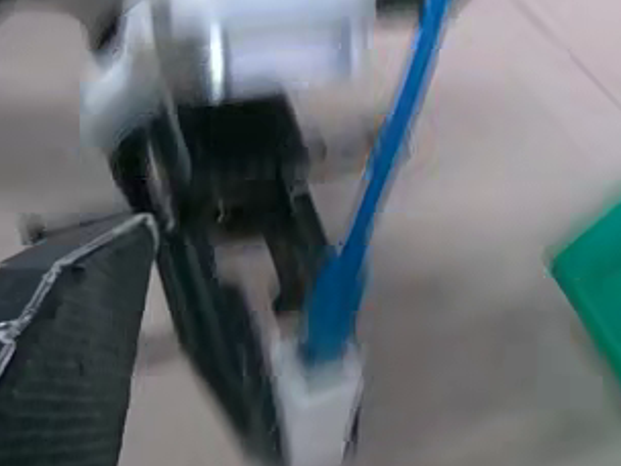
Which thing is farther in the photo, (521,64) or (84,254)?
(521,64)

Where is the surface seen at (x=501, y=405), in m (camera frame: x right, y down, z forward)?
(0.060, 0.054, 0.258)

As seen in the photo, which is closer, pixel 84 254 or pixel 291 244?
pixel 84 254

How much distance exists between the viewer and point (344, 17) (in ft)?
0.585

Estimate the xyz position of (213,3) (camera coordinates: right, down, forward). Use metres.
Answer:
(-0.021, -0.049, 0.169)

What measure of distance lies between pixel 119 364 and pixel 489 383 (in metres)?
0.190

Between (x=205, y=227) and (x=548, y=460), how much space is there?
0.124m

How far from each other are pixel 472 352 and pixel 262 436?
9.7 cm

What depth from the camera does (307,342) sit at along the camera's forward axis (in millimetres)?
190

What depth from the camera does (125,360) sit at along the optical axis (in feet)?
0.311

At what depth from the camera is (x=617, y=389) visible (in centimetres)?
26.3

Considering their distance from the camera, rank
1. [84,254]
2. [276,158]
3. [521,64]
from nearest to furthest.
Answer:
1. [84,254]
2. [276,158]
3. [521,64]

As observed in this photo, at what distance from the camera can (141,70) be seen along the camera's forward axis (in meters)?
0.208

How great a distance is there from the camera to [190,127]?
21.5 centimetres

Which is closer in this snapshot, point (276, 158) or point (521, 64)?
point (276, 158)

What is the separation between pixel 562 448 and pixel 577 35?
0.801 ft

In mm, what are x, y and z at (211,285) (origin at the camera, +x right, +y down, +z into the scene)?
(-25, 13, 213)

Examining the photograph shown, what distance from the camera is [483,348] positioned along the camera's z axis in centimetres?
27.1

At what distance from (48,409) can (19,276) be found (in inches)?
0.50

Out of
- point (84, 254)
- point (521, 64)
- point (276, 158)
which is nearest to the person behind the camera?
point (84, 254)

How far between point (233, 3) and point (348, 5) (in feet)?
0.086

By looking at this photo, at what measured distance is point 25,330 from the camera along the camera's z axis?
7.1 cm

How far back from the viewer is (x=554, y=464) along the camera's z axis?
0.246m
